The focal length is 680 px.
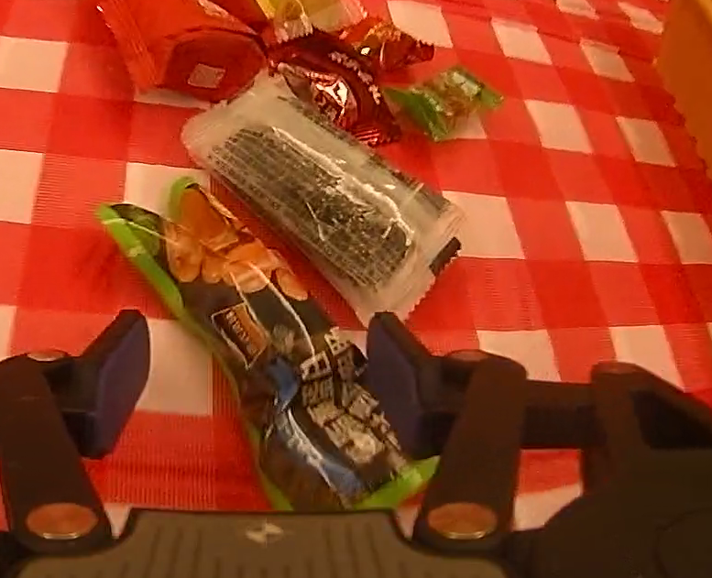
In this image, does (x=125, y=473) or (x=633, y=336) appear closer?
(x=125, y=473)

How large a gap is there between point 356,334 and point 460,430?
0.116 m

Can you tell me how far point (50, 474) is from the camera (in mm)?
70

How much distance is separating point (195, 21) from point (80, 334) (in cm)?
11.0

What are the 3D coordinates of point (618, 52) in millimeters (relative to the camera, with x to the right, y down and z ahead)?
(148, -122, 341)

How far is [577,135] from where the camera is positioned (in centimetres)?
28.7

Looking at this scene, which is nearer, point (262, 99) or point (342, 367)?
point (342, 367)

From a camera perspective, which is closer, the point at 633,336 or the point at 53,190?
the point at 53,190

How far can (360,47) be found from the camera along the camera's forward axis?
0.818 ft

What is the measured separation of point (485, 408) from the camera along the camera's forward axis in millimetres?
91

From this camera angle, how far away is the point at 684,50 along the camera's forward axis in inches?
12.12

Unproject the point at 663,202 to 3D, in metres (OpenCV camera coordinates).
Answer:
(0.138, -0.033, 0.282)

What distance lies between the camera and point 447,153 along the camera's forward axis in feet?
0.838

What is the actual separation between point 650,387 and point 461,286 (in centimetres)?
13.1

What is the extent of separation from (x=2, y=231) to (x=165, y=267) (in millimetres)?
53

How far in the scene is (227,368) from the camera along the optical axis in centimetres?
17.5

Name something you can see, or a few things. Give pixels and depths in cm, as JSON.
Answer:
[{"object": "dark bar", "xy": [327, 203], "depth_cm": 20.0}, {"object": "long green-edged snack pack", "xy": [272, 359], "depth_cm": 16.5}]

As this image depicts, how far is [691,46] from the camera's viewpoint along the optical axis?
11.79 inches
